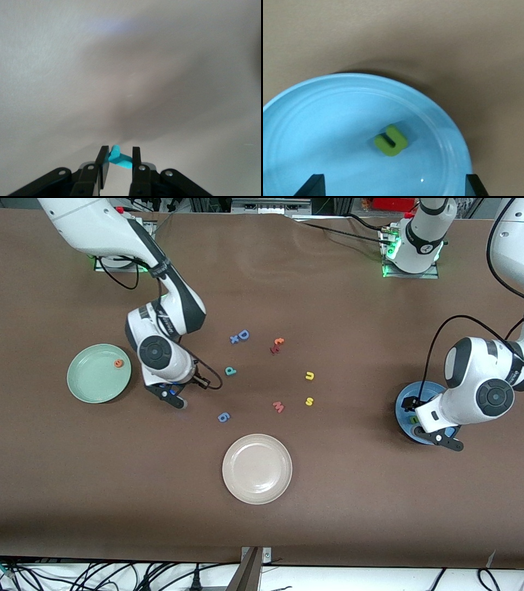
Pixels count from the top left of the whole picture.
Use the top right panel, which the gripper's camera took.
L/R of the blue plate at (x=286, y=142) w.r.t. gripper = left
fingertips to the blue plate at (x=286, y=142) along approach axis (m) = 0.044
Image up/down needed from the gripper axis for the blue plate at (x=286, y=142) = up
